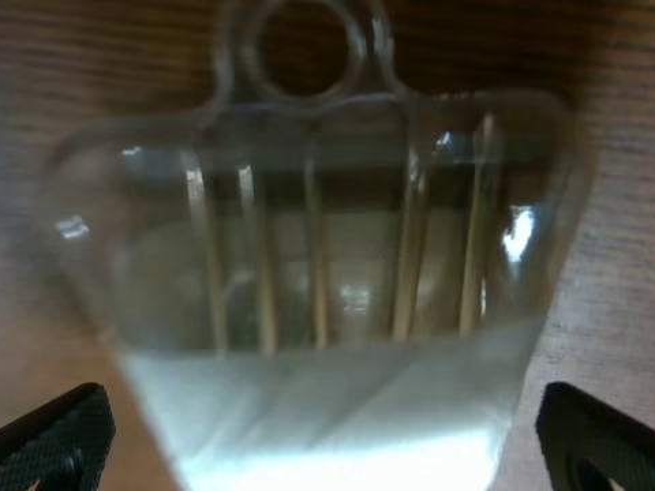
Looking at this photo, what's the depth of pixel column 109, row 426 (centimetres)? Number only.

9.6

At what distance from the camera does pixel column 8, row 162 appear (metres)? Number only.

0.085

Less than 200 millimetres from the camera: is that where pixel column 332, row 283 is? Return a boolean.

true

